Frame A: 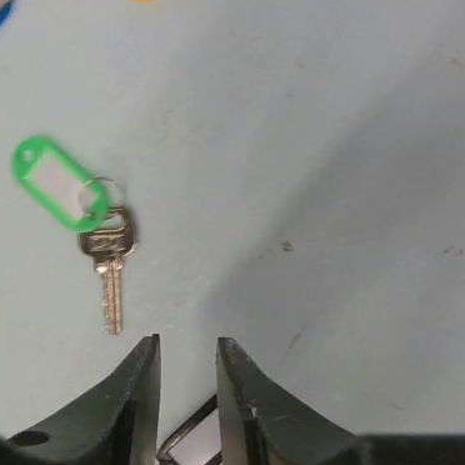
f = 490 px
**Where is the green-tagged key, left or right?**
left

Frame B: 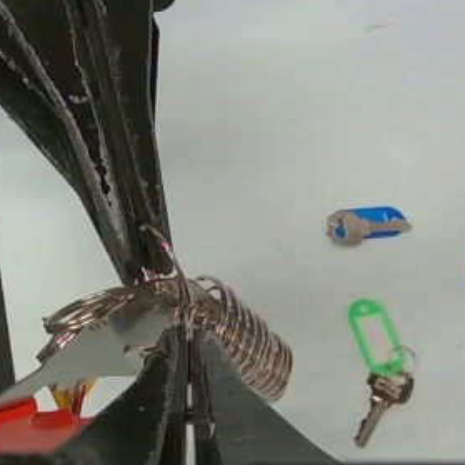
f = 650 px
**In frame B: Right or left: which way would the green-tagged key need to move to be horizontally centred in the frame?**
left

